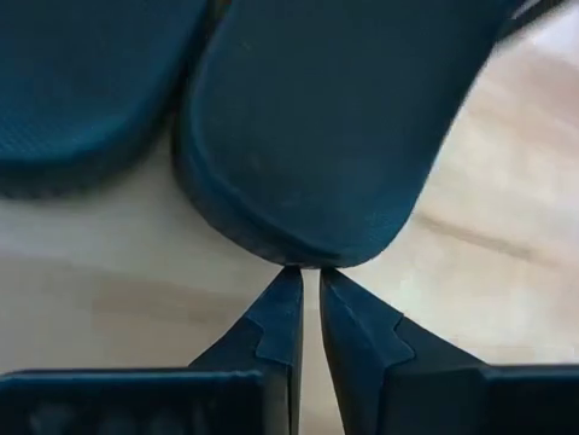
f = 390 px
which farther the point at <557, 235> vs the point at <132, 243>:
point at <557, 235>
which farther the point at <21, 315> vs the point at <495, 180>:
point at <495, 180>
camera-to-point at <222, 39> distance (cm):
11.4
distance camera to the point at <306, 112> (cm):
11.5
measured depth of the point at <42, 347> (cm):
10.5
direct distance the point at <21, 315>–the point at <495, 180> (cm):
17.3
